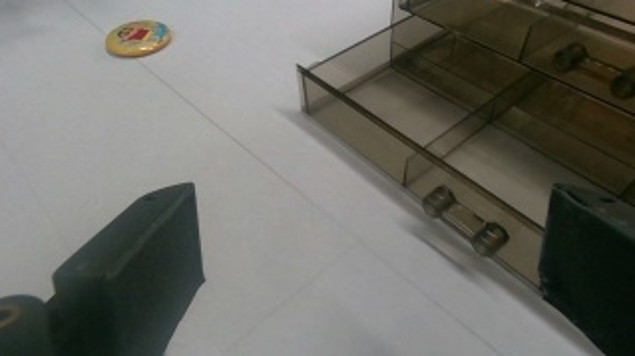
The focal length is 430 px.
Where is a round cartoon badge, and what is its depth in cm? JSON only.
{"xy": [140, 38], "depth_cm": 29.6}
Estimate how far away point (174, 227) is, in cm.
8.1
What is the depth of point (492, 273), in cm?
17.5
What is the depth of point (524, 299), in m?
0.17
